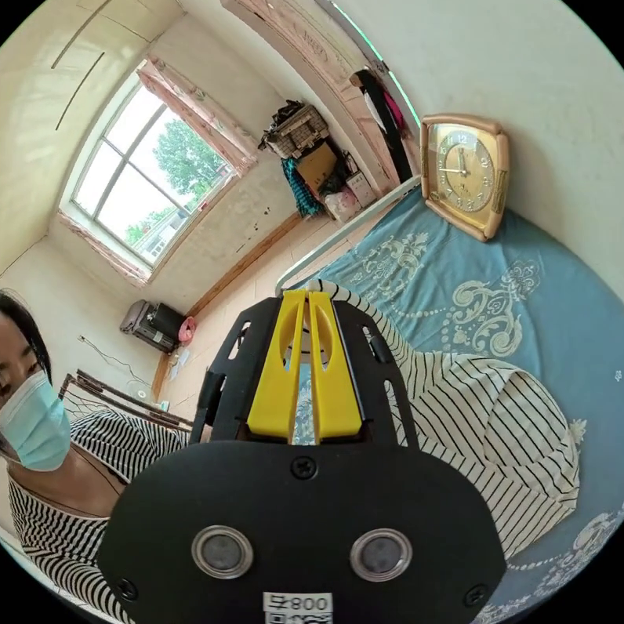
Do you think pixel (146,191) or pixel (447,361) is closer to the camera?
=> Pixel (447,361), it seems.
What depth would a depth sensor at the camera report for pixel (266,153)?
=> Maybe 2.00 meters.
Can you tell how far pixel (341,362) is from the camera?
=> Depth: 0.08 meters.
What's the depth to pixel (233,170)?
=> Around 2.10 meters.
